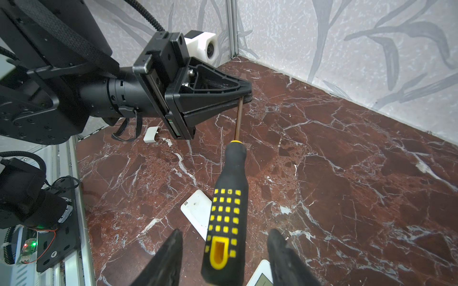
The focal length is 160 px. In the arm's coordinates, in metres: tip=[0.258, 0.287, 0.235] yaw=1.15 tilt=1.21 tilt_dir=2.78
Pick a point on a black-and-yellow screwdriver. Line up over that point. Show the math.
Black-and-yellow screwdriver: pixel (226, 210)
Where the gripper would land: (221, 236)
Gap right in the picture: about 0.006 m
Gap up in the picture: about 0.007 m
Picture right, in the arm's axes = (cos(yaw), sin(yaw)) = (cos(1.15), sin(1.15)) = (0.408, 0.913)
Picture up, in the arm's axes = (-sin(yaw), cos(yaw)) = (-0.913, 0.408)
Move = gap right * picture right + gap up * picture up = 0.006 * (0.408, 0.913) + 0.007 * (-0.913, 0.408) = (-0.004, 0.008) m
New position = tip + move = (0.258, 0.287) + (-0.004, 0.008) = (0.254, 0.295) m
Distance to move = sqrt((-0.004)^2 + 0.008^2) = 0.009 m
Lined up to begin with (within 0.02 m)? 0.009 < 0.02, so yes
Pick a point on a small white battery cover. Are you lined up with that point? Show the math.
Small white battery cover: pixel (151, 133)
Where the gripper would land: (221, 236)
Gap right in the picture: about -0.241 m
Gap up in the picture: about 0.319 m
Picture right, in the arm's axes = (cos(yaw), sin(yaw)) = (cos(1.15), sin(1.15)) = (0.408, 0.913)
Picture up, in the arm's axes = (-sin(yaw), cos(yaw)) = (-0.913, 0.408)
Move = gap right * picture right + gap up * picture up = -0.241 * (0.408, 0.913) + 0.319 * (-0.913, 0.408) = (-0.390, -0.090) m
New position = tip + move = (0.258, 0.287) + (-0.390, -0.090) = (-0.132, 0.197) m
Distance to move = sqrt((-0.390)^2 + (-0.090)^2) = 0.400 m
Lined up (within 0.02 m)? 0.400 >= 0.02, so no
